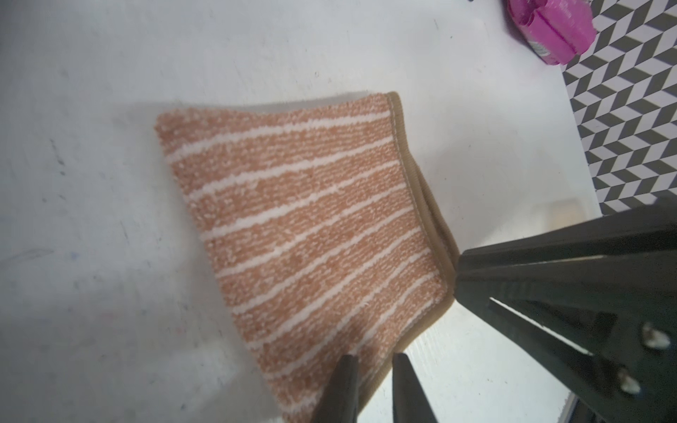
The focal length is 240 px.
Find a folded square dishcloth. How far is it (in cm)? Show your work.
Location: (300, 226)
Opposite edges: (276, 112), (381, 381)
Span in the image = √((381 − 276)² + (381 − 112)²) = 289 px
Physical span ≈ 13.6 cm
Depth = focal length × physical span ÷ span in the image = 240 × 13.6 ÷ 289 = 11.3 cm
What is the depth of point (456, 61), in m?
0.24
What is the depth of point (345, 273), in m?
0.12
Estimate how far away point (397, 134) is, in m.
0.15
